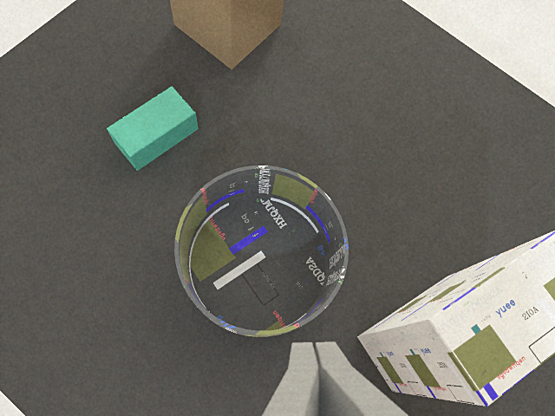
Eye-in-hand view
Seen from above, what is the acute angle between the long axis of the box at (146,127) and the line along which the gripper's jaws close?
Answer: About 40 deg.
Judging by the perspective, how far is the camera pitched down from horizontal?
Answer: About 71 deg.
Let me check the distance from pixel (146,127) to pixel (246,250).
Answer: About 14 centimeters.
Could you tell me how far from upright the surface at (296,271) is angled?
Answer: About 90 deg.
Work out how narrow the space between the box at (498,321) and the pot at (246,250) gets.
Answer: About 4 centimeters.
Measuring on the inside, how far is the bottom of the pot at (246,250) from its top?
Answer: About 6 centimeters.
